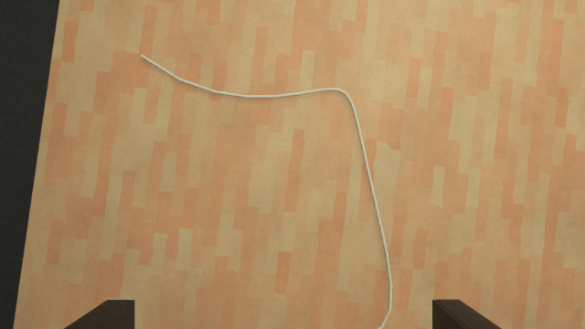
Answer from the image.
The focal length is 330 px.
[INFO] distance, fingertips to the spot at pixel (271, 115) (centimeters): 27.5
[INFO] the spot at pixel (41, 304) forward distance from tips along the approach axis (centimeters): 23.6
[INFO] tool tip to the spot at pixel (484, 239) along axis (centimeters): 25.3
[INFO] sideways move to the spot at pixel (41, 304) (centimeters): left by 25.8
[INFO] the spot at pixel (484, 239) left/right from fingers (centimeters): right by 22.6
